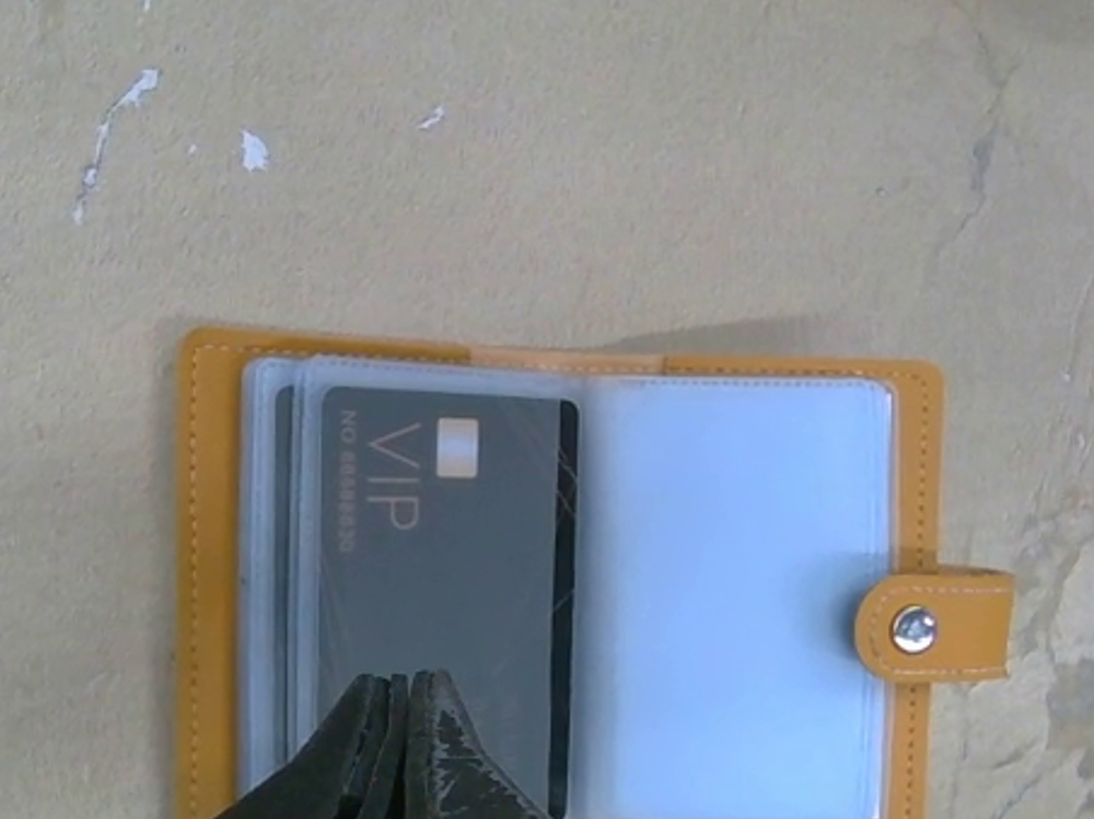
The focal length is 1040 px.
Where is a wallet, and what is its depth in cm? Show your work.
Pixel: (621, 535)
Endpoints: (179, 580), (1010, 596)
Apparent size = √((1010 - 179)² + (596 - 580)²) = 831 px
True size ≈ 16.2 cm
Distance from the camera = focal length · true size / apparent size = 1040 · 16.2 / 831 = 20.3 cm
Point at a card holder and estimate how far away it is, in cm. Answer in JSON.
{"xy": [691, 416], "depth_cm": 20.9}
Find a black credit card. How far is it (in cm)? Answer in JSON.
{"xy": [443, 465], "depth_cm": 19.1}
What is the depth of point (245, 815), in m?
0.09
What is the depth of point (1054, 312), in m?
0.28
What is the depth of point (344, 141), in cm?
19.6
